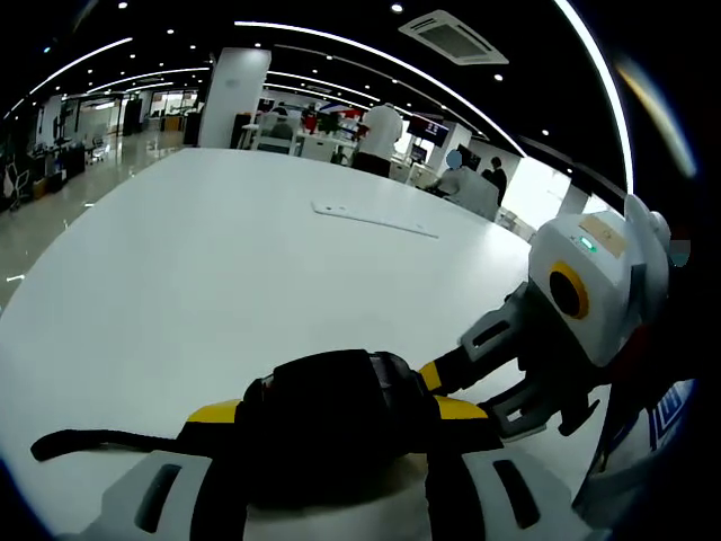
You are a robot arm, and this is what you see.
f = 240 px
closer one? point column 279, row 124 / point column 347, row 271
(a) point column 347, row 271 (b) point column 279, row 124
(a) point column 347, row 271

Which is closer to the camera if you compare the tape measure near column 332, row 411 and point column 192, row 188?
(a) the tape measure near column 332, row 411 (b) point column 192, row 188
(a) the tape measure near column 332, row 411

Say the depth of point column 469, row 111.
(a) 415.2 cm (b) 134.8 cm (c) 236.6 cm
(a) 415.2 cm

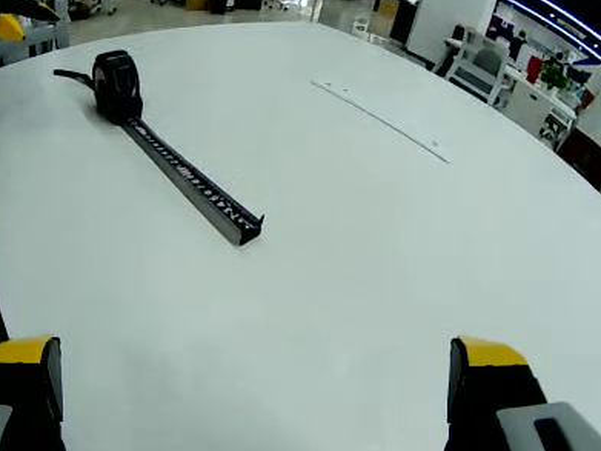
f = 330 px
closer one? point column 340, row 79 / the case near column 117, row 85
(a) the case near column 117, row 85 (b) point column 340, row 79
(a) the case near column 117, row 85

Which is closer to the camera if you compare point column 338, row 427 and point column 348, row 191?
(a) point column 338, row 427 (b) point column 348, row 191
(a) point column 338, row 427

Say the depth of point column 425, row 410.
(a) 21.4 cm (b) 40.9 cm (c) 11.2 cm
(a) 21.4 cm

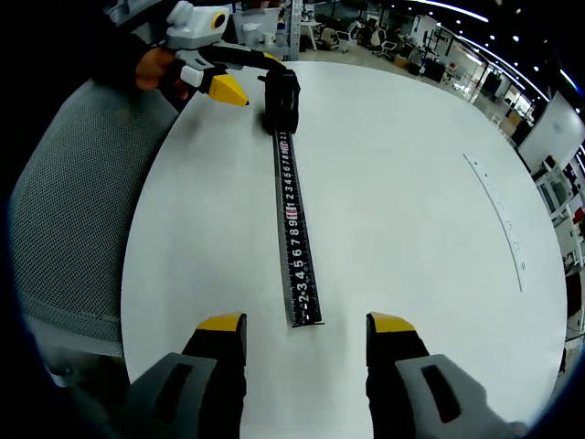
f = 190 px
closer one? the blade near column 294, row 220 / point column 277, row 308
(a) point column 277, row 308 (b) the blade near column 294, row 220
(a) point column 277, row 308

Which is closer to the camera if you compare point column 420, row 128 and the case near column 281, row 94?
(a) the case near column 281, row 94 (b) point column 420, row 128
(a) the case near column 281, row 94

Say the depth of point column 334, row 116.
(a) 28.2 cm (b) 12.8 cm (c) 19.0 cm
(a) 28.2 cm

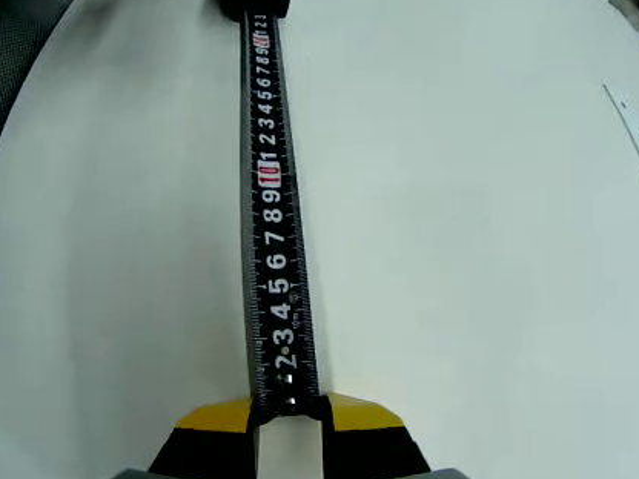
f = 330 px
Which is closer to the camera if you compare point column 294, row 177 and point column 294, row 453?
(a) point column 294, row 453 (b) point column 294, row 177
(a) point column 294, row 453

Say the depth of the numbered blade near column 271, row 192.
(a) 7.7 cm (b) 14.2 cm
(b) 14.2 cm

